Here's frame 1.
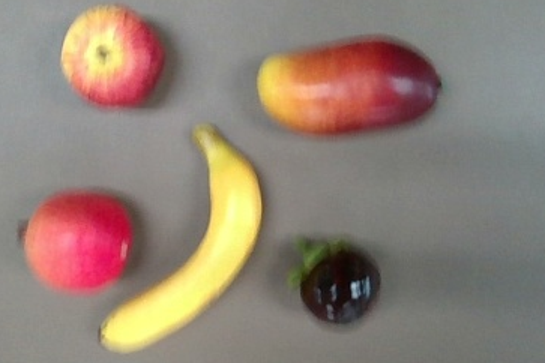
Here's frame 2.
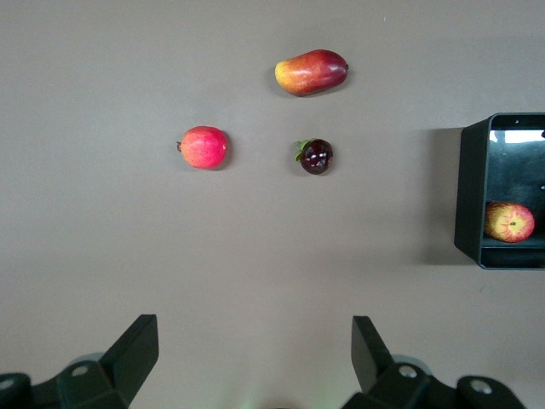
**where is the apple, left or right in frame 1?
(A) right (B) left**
B

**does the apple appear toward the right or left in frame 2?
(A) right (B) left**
A

